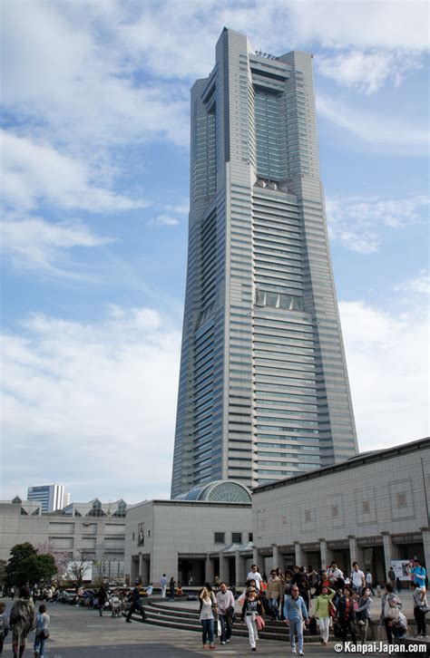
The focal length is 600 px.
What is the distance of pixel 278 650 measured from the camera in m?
19.6

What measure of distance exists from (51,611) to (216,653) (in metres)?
31.2

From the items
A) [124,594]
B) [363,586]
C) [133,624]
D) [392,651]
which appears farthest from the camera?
[124,594]

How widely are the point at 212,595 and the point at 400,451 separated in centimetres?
3123

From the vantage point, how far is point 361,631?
20.2 meters

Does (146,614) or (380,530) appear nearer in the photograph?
(146,614)

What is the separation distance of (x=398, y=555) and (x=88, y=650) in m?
35.1

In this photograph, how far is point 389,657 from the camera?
17.5 metres

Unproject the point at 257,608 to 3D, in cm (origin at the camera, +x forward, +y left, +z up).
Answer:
(2052, -144, -956)

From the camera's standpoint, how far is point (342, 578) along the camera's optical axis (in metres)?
23.1

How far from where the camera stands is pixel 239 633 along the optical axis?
24688 millimetres

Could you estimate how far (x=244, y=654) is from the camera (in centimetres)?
1834

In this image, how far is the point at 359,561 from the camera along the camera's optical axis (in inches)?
2071

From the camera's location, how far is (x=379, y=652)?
18438 mm

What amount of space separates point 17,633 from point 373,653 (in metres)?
10.6

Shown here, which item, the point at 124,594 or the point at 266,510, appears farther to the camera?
the point at 266,510

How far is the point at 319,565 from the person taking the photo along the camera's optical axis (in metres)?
61.6

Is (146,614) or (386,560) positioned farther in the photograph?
(386,560)

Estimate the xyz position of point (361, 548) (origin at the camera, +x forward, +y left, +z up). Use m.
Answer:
(52.72, -12.86, -19.31)

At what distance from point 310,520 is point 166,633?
36.4 metres

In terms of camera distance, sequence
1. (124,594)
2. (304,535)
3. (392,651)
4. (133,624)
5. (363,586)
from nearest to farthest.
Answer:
(392,651) → (363,586) → (133,624) → (124,594) → (304,535)

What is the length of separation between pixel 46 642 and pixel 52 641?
39cm

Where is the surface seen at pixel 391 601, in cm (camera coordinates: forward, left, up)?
(1775, -521, -806)
